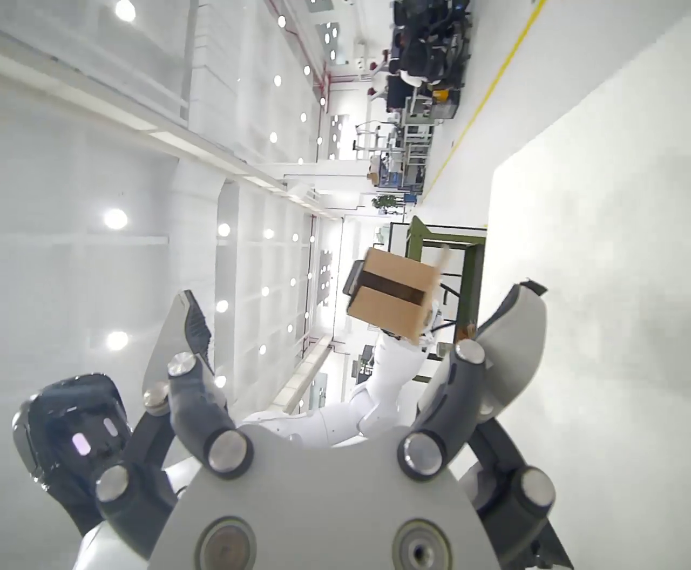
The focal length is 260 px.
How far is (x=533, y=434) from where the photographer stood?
385 mm

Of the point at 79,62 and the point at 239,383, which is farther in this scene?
the point at 239,383

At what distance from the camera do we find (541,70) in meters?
1.29

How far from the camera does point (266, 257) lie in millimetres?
5826

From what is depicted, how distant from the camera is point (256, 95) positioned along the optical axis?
5.10 meters

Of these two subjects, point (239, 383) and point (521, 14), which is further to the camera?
point (239, 383)

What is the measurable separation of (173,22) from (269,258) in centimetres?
431.7

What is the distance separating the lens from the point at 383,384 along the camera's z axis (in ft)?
1.86

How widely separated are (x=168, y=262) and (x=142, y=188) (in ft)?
4.03

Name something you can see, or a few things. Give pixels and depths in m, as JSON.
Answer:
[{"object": "carton", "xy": [391, 302], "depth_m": 0.283}]

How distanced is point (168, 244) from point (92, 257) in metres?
1.08

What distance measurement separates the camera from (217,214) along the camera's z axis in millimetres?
5152

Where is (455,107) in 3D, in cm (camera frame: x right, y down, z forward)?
(138.7, -189.3, 293.2)

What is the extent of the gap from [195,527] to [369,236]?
257.63 inches

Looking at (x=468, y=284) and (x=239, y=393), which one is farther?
(x=239, y=393)

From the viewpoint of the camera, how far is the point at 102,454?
395 millimetres

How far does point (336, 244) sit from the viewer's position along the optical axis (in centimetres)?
693.5

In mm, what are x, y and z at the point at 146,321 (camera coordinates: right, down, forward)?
(-3073, 858, 4027)
